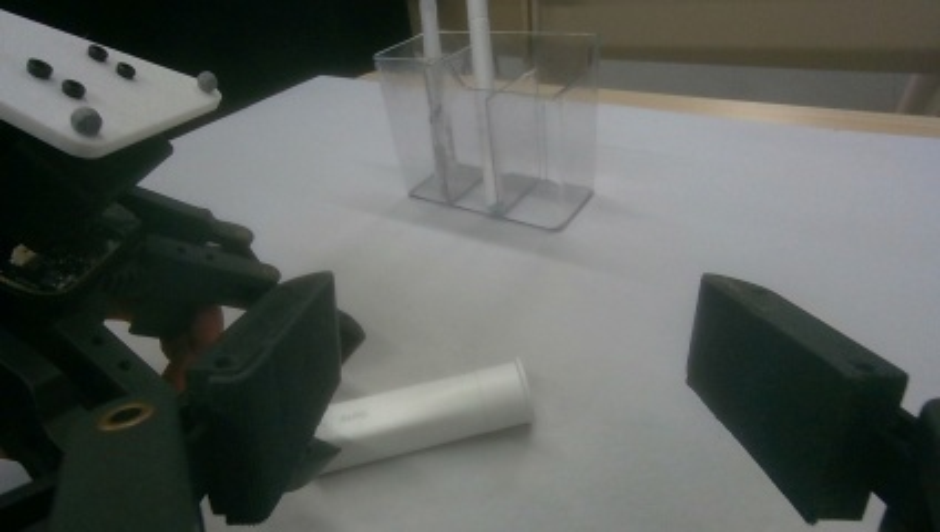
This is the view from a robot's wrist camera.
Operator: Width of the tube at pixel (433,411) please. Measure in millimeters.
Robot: about 24 mm
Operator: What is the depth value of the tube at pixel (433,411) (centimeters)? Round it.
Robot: about 18 cm
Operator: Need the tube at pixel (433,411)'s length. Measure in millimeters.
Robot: about 79 mm
